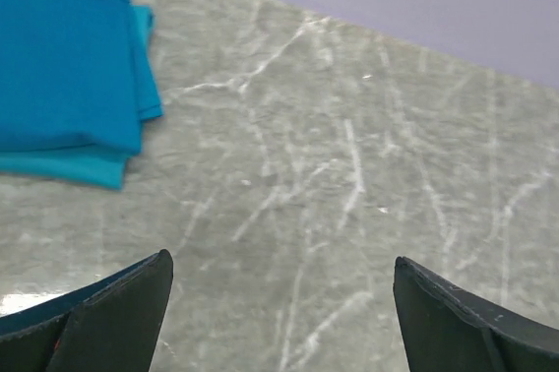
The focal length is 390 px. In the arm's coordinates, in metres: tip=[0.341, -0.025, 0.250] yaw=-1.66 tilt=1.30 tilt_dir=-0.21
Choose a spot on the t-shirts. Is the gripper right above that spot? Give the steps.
T-shirts: pixel (52, 68)
Spot straight below the gripper: (187, 327)
Offset right in the image ≈ -0.145 m
Offset up in the image ≈ 0.200 m
Image right, in the arm's axes = (cos(yaw), sin(yaw)) = (cos(-1.66), sin(-1.66)) = (-0.089, -0.996)
Image up, in the arm's axes = (-sin(yaw), cos(yaw)) = (0.996, -0.089)
Move = offset right × image right + offset up × image up = -0.145 × (-0.089, -0.996) + 0.200 × (0.996, -0.089) = (0.212, 0.127) m
Goal = tip + move = (0.341, -0.025) + (0.212, 0.127) = (0.553, 0.102) m
Length of the move = √(0.212² + 0.127²) = 0.247 m
Lined up (within 0.02 m)? 0.247 ≥ 0.02, so no
